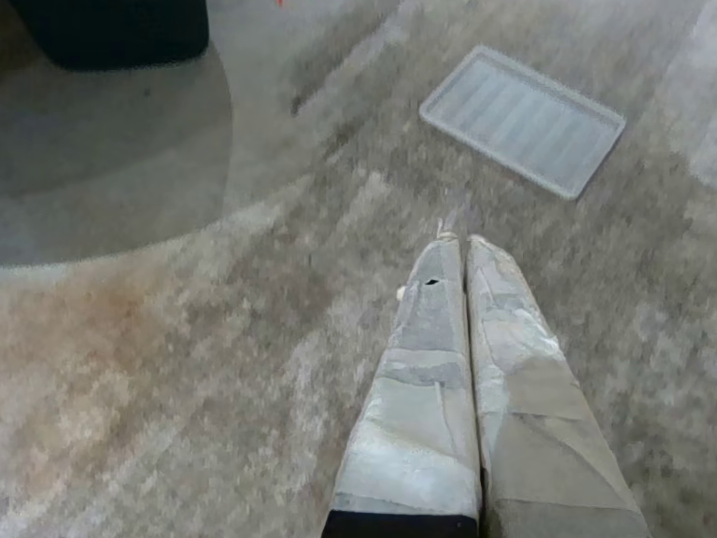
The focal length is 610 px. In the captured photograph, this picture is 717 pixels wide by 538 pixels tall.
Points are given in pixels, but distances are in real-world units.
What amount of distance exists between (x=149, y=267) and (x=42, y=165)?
0.781ft

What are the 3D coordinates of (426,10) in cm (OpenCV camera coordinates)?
(11.6, -43.8, 103.4)

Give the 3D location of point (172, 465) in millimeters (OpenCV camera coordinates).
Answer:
(-206, 219, 683)

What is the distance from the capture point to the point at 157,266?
804mm

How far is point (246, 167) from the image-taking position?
87.8 centimetres

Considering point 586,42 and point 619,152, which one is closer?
point 619,152

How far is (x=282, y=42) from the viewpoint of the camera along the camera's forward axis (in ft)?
3.28

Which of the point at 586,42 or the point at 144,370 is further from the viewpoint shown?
the point at 586,42

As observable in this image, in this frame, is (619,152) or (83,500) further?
(619,152)

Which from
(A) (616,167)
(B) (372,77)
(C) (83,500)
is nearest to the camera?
(C) (83,500)

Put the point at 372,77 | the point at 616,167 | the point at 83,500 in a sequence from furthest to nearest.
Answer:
the point at 372,77
the point at 616,167
the point at 83,500

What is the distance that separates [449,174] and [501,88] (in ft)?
0.63

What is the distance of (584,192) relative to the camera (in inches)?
33.33

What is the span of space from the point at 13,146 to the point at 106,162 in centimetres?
13.9

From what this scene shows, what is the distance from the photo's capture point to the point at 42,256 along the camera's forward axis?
0.81 m

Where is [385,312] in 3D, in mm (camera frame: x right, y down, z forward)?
(34, 55, 759)

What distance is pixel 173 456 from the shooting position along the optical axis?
2.254 feet

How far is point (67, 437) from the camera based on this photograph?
702mm

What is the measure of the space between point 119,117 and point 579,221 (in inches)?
26.90

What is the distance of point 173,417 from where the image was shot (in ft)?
2.32

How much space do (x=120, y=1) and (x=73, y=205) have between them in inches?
11.34

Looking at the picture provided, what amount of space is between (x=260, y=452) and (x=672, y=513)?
1.533 ft

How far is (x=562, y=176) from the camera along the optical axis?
858 millimetres
